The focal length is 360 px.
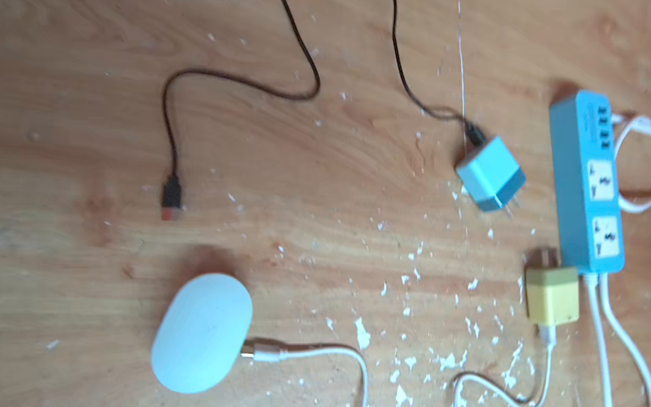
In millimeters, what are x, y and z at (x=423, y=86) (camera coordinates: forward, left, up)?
(287, -82, 89)

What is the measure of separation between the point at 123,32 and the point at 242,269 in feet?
0.471

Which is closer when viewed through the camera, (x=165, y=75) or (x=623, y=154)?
(x=165, y=75)

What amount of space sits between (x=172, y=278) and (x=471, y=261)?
0.213m

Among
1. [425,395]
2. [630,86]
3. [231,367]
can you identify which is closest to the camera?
[231,367]

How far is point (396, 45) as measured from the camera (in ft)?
0.936

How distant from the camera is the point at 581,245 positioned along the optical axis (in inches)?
11.12

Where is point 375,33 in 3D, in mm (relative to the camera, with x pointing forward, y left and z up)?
(282, -41, 122)

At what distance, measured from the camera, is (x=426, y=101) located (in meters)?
0.286

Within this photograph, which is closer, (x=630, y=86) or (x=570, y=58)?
(x=570, y=58)

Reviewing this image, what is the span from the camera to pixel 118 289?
22.0 centimetres

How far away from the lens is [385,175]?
26.8cm

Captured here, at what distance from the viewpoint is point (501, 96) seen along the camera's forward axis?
0.308m

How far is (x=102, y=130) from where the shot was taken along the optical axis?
22.9cm

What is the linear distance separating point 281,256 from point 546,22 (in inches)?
13.21

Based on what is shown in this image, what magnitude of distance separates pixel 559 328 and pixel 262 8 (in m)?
0.346

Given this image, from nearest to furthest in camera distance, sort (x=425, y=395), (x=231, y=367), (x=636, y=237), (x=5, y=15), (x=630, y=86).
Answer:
(x=231, y=367) → (x=5, y=15) → (x=425, y=395) → (x=636, y=237) → (x=630, y=86)

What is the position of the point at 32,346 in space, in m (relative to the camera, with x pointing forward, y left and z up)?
(0.208, 0.142, -0.068)

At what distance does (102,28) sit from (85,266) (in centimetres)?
12.4

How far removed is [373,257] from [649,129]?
0.365 meters

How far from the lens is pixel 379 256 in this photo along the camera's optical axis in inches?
10.16

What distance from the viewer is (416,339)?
0.256 metres
